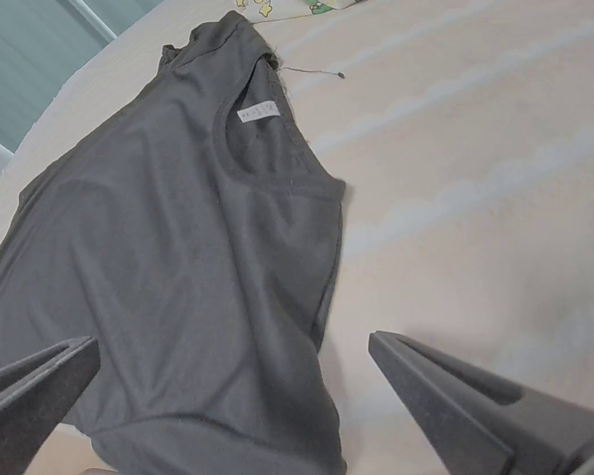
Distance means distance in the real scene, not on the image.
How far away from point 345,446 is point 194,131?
263 millimetres

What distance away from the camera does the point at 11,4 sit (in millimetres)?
838

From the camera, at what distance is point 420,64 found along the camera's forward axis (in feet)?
0.63

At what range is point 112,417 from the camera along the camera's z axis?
153 millimetres

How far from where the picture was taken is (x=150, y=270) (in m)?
0.20

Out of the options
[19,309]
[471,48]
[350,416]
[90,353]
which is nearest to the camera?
[90,353]

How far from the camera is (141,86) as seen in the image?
42.4cm

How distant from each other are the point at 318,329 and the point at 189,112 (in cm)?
25.3

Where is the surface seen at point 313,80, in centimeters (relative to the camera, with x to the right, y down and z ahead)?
(1.8, -13.2, 23.3)

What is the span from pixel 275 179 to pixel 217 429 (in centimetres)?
14.3

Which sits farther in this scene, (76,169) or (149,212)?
(76,169)

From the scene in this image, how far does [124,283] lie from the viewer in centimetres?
20.1

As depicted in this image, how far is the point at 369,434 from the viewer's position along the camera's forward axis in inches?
4.60

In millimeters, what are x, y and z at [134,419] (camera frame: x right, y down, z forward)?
(-89, 113, 147)

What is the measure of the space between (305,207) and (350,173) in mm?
36

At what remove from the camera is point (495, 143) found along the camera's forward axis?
147mm

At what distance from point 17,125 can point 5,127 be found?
0.462 feet

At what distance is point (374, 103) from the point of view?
194mm

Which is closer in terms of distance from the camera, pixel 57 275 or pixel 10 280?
pixel 57 275

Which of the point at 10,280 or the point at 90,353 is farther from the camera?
the point at 10,280

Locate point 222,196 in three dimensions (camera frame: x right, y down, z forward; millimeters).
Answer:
(-51, -28, 199)

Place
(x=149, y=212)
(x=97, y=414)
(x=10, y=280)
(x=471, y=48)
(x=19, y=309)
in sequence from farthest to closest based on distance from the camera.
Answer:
(x=10, y=280) > (x=19, y=309) > (x=149, y=212) > (x=471, y=48) > (x=97, y=414)

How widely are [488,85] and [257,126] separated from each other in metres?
0.17
